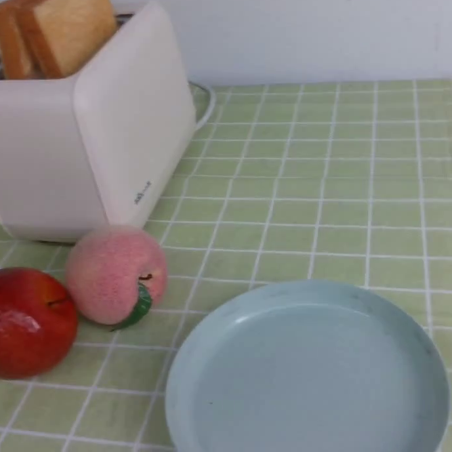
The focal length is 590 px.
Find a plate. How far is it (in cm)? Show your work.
Pixel: (308, 372)
Endpoints: (172, 366), (443, 366)
Size in pixels = 443 - 172 = 271 px
Actual size ~ 18.7 cm
Depth = focal length * actual size / size in pixels = 590 * 18.7 / 271 = 40.7 cm
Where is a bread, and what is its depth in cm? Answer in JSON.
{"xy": [66, 18], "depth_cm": 48.8}
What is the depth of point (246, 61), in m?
0.787
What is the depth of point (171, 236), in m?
0.572
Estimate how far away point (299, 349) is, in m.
0.440
